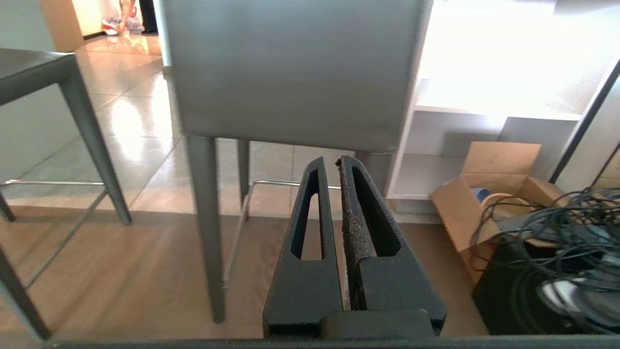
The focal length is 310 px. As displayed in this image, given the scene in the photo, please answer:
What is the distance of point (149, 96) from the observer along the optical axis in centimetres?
205.2

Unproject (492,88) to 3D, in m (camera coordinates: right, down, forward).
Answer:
(0.641, -0.310, 1.106)

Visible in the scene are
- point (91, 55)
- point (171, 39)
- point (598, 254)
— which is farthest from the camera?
point (91, 55)

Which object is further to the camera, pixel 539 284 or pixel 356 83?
pixel 539 284

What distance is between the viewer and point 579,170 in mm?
953

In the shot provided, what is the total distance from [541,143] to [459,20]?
20.16 inches

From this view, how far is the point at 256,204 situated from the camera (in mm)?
1189

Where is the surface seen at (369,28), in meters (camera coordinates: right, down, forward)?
(0.077, -0.195, 0.413)

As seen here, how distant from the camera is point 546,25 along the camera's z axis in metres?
1.075

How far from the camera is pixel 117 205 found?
1000 mm

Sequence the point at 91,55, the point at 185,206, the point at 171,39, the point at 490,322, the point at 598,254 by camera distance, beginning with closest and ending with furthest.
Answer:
the point at 171,39 < the point at 598,254 < the point at 490,322 < the point at 185,206 < the point at 91,55

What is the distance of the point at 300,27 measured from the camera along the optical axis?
1.364 feet

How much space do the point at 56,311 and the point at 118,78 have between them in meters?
2.013

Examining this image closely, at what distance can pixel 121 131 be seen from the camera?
1.616 m

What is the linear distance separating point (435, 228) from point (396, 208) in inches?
5.93

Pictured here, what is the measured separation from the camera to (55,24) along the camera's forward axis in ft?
8.845

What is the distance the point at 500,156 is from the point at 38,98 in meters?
1.813

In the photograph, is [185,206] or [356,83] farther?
[185,206]

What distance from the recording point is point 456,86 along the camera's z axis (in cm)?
110.2

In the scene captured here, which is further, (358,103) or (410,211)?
(410,211)

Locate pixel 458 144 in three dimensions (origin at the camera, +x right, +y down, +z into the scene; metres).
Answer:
(0.638, -0.135, 1.355)

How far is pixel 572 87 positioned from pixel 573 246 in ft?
2.040

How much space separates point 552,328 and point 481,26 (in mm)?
952
